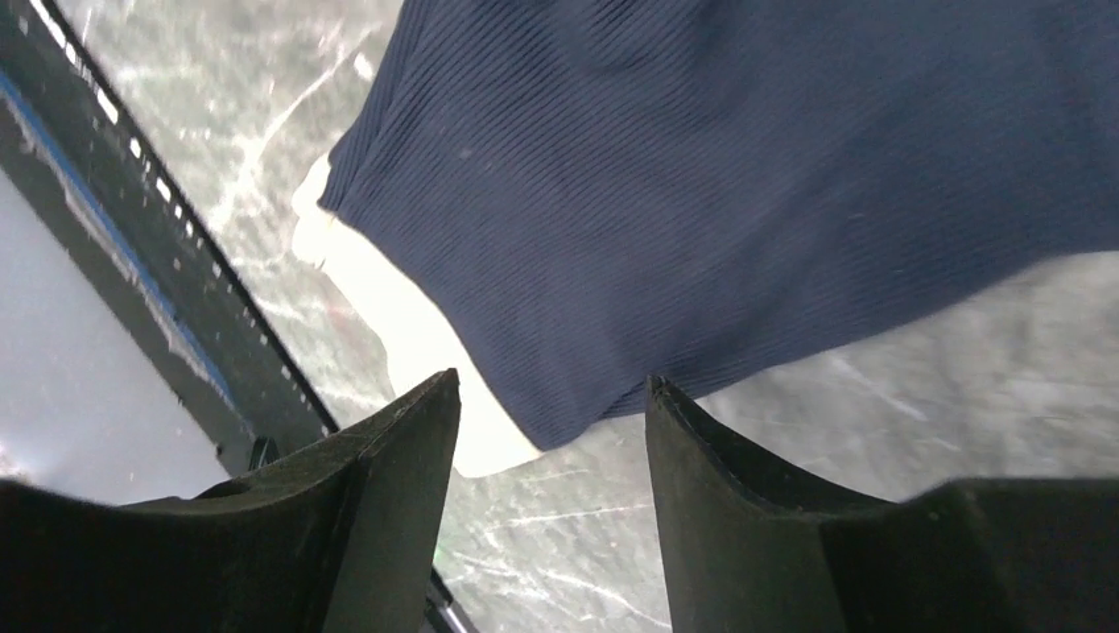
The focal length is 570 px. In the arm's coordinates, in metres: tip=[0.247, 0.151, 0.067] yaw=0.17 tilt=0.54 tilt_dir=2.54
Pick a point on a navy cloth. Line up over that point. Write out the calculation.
Navy cloth: pixel (681, 187)
Where the gripper would land: (611, 304)
Offset right in the picture ~ 0.019 m
Offset up in the picture ~ 0.041 m
Picture right, in the arm's axes = (cos(yaw), sin(yaw)) = (cos(0.17), sin(0.17)) = (0.986, 0.169)
Picture up, in the arm's axes = (-sin(yaw), cos(yaw)) = (-0.169, 0.986)
Move = offset right * picture right + offset up * picture up = 0.019 * (0.986, 0.169) + 0.041 * (-0.169, 0.986) = (0.012, 0.044) m
Target = tip + move = (0.247, 0.151) + (0.012, 0.044) = (0.259, 0.195) m
Length of the move = sqrt(0.012**2 + 0.044**2) = 0.046 m
Lined up already (within 0.02 m)? 0.046 >= 0.02, so no
